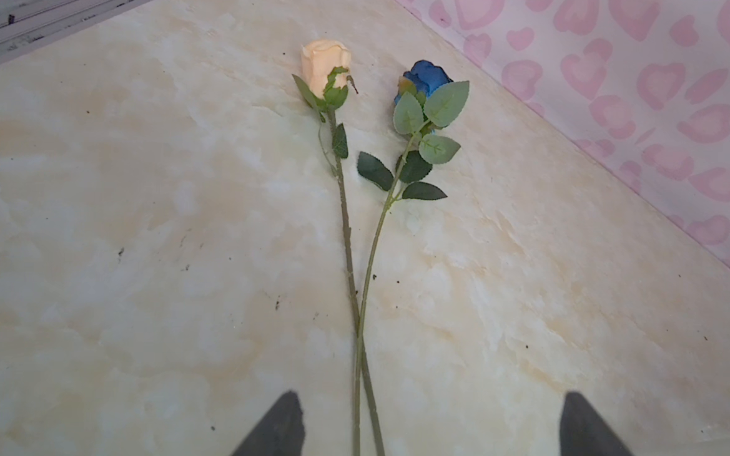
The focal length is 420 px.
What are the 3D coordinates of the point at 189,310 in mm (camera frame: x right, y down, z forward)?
(-102, 44, 277)

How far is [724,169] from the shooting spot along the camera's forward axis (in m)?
0.53

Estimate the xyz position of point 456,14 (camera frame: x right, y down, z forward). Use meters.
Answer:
(0.129, -0.284, 0.557)

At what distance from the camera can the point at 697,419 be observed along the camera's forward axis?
0.40 metres

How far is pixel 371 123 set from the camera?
1.358ft

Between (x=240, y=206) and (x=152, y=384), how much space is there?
11.6 centimetres

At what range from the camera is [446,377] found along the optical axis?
1.048ft

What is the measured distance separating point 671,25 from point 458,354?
1.509ft

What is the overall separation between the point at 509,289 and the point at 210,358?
250mm

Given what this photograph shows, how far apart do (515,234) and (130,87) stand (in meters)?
0.36

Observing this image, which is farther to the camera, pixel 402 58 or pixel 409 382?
pixel 402 58

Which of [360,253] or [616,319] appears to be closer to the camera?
[360,253]

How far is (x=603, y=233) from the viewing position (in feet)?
1.60

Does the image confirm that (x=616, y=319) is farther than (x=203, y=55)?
Yes

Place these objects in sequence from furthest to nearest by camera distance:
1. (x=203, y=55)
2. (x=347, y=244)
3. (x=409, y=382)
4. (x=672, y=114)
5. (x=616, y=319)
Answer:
(x=672, y=114), (x=616, y=319), (x=203, y=55), (x=347, y=244), (x=409, y=382)

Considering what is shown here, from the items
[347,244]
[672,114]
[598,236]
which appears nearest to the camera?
[347,244]

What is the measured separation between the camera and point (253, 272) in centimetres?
30.1

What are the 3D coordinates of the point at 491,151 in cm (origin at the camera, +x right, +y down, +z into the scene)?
(15.0, -8.5, 47.3)

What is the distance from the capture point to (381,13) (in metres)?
0.52

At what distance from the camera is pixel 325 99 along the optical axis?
1.199 ft

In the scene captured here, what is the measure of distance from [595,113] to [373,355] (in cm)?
47.6

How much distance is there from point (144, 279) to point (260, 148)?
123 millimetres

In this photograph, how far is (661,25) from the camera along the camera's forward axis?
1.482 feet
